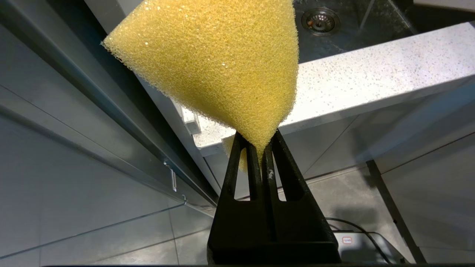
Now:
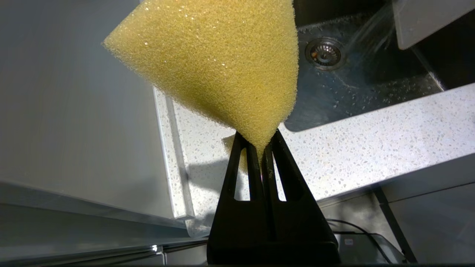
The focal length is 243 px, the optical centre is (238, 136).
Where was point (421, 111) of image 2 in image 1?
[401, 48]
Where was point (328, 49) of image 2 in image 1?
[323, 18]
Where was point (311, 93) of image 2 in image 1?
[307, 57]
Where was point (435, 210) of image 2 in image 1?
[424, 173]
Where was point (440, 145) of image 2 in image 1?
[417, 75]
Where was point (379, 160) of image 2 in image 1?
[363, 86]
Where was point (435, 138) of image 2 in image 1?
[413, 70]
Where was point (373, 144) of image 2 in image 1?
[358, 74]
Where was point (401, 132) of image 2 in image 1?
[383, 64]
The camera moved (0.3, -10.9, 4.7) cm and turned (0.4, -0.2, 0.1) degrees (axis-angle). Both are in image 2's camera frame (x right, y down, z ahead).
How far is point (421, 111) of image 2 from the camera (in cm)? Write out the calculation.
Match in image 1: (401, 48)
Lens distortion: small
Without the rotation = (401, 48) rotated by (-0.4, 0.2, -0.1) degrees = (402, 49)
Parallax in y = 49 - 111 = -62 px
Pixels from centre = 49 - 136 = -87 px
Depth = (focal length * move down - pixels from centre * move ahead) / parallax = (243 * (-10.9) - (-87) * 4.7) / (-62) = (-2648.7 - (-408.9)) / (-62) = -2239.8 / (-62) = 36.1 cm
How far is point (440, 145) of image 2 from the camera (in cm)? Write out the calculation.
Match in image 1: (417, 75)
Lens distortion: small
Without the rotation = (417, 75) rotated by (-0.4, 0.2, -0.1) degrees = (418, 76)
Parallax in y = 76 - 145 = -69 px
Pixels from centre = 76 - 136 = -60 px
Depth = (focal length * move down - pixels from centre * move ahead) / parallax = (243 * (-10.9) - (-60) * 4.7) / (-69) = (-2648.7 - (-282)) / (-69) = -2366.7 / (-69) = 34.3 cm
